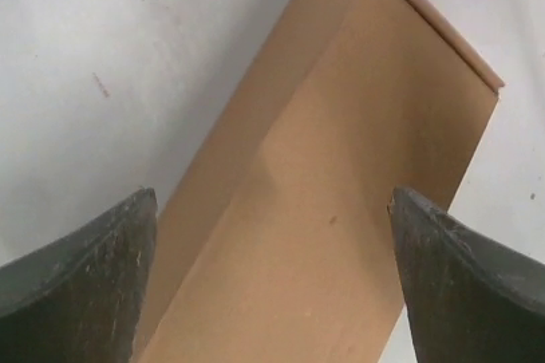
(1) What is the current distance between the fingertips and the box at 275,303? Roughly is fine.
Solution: 56mm
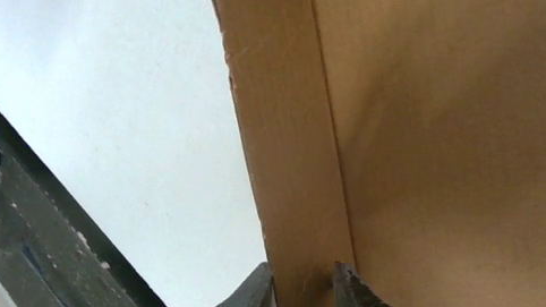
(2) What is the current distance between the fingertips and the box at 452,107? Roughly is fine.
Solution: 71mm
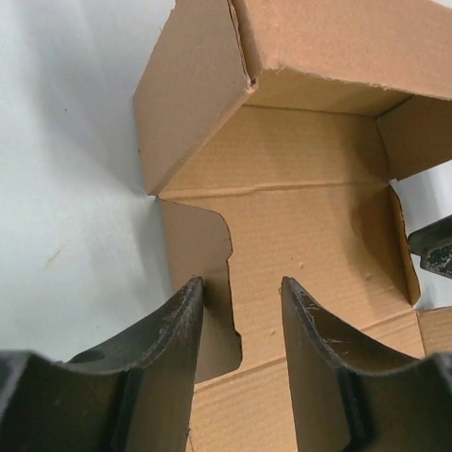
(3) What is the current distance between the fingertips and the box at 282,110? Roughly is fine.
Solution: 116mm
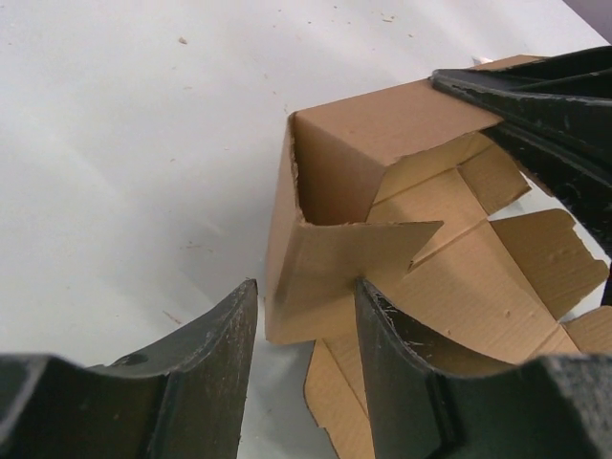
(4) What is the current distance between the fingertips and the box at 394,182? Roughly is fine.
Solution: 133mm
